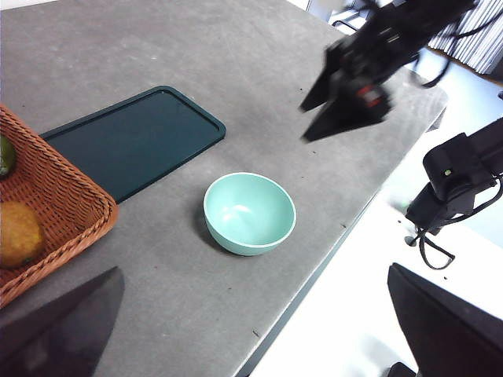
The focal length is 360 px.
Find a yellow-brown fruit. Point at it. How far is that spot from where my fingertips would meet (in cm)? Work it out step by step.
Where the fingertips would meet: pixel (260, 274), depth ≈ 12.3 cm
Yellow-brown fruit: pixel (6, 156), depth ≈ 42.5 cm
Forward = object depth - fingertip depth = 42.5 - 12.3 = 30.2 cm
Right of the fingertips ≈ -29.9 cm
Down from the fingertips ≈ -6.8 cm
Total distance = √(forward² + right² + down²) = √(30.2² + (-29.9)² + (-6.8)²) = 43.0 cm
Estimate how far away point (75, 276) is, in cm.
40.0
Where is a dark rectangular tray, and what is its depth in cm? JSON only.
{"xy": [137, 137], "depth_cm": 55.8}
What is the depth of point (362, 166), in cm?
64.6
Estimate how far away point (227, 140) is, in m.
0.608
